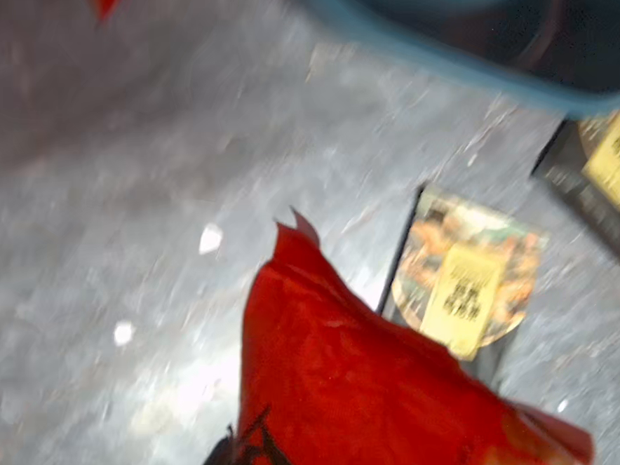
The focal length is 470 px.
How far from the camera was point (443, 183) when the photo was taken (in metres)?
0.221

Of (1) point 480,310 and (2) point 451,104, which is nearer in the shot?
(2) point 451,104

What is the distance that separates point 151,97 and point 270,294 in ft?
0.430

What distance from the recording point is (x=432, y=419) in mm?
65

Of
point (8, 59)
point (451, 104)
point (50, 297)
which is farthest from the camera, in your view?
point (451, 104)

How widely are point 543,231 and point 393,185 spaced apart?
9.0 centimetres

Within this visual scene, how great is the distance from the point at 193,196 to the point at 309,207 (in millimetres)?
49

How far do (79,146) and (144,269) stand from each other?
1.98 inches

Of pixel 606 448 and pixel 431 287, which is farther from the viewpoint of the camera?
pixel 606 448

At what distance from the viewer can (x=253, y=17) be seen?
0.606 ft

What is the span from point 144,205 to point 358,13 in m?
0.111

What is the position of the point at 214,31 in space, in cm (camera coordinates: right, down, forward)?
(-3.7, -7.4, 18.3)

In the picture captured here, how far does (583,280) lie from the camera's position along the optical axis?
0.253m

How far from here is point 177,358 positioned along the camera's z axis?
0.683 ft

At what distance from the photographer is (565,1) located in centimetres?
20.5

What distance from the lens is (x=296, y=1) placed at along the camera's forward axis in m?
0.187

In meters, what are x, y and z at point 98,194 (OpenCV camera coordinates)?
(-0.080, -0.015, 0.187)

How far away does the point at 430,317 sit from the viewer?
22.8 centimetres

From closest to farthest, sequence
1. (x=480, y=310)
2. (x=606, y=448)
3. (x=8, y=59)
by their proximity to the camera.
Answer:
(x=8, y=59) → (x=480, y=310) → (x=606, y=448)

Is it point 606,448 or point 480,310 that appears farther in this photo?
point 606,448

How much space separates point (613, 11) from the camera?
18.5 cm

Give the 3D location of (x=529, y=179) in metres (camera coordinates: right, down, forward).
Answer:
(0.112, -0.026, 0.231)

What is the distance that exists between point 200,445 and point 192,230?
0.296 ft
